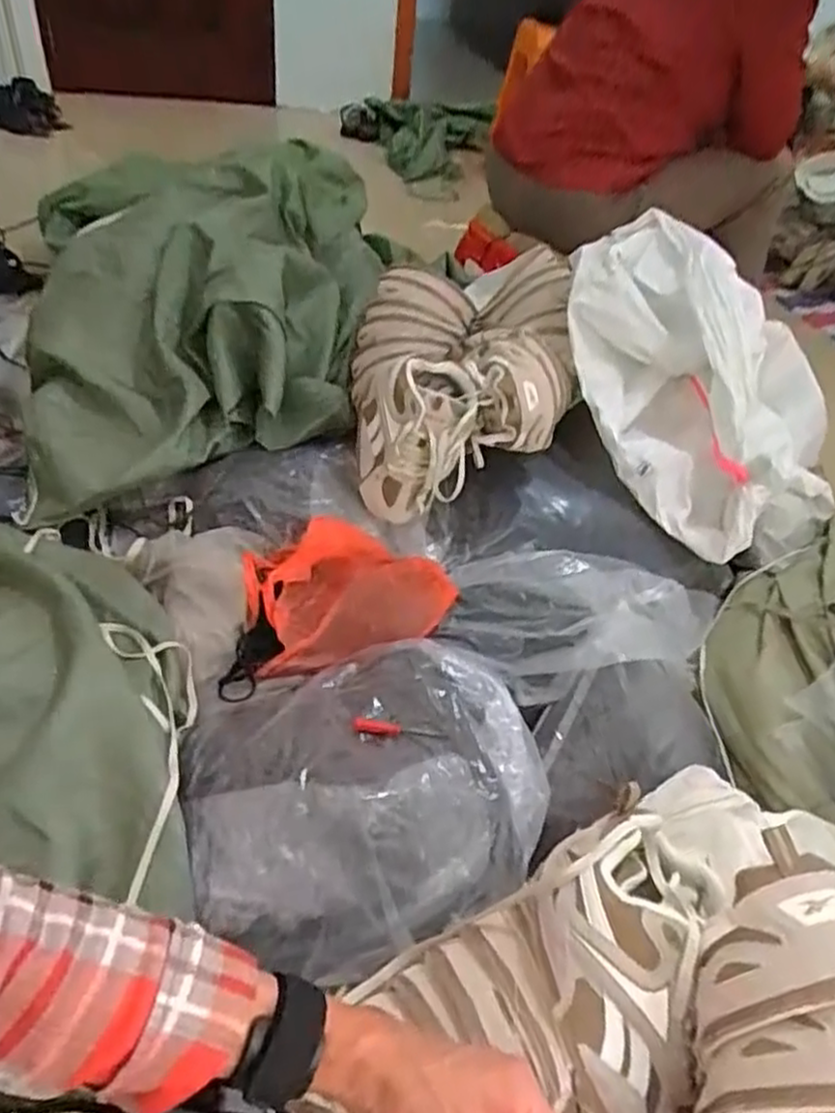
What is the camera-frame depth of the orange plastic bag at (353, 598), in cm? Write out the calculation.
Edges: (221, 678), (458, 596)
Actual size parallel to the image plane ≈ 31.3 cm
Size in pixels = sqrt((458 - 221)^2 + (678 - 596)^2) = 251 px
Focal length ≈ 740 px
Depth = focal length * actual size / size in pixels = 740 * 31.3 / 251 = 92.3 cm
